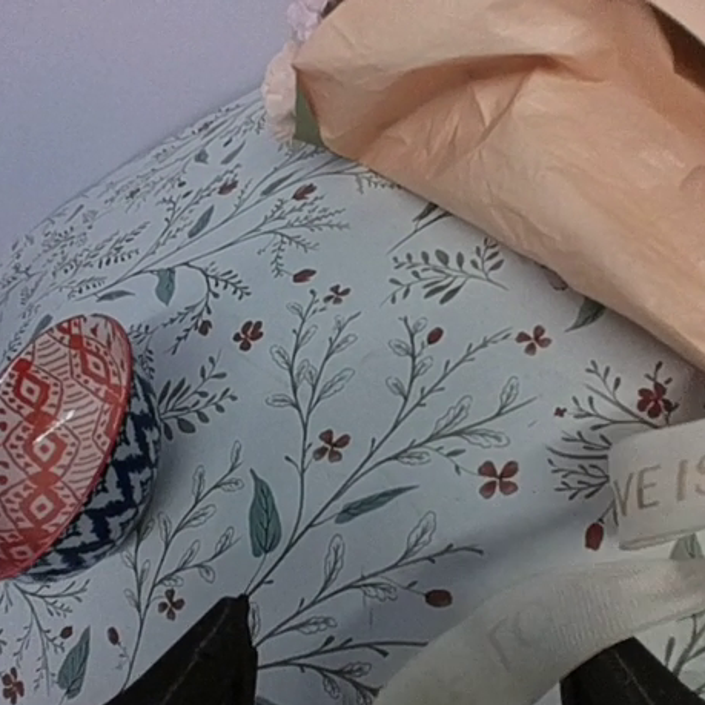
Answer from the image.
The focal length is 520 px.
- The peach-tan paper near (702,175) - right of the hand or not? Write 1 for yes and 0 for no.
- 1
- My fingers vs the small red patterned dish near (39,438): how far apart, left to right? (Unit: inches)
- 6.9 inches left to line up with the small red patterned dish near (39,438).
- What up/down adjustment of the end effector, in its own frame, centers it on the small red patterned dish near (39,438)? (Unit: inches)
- For the arm to point straight at the small red patterned dish near (39,438), its up/down shift in the gripper's frame is 1.4 inches down.
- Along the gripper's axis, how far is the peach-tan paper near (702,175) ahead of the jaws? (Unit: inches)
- Still 4.2 inches.
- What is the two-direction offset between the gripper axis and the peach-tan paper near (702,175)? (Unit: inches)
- The alignment correction needed for the peach-tan paper near (702,175) in the end effector's frame is 4.1 inches right and 3.1 inches up.
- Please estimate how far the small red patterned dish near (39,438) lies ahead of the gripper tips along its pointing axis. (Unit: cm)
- 10.8 centimeters or so.
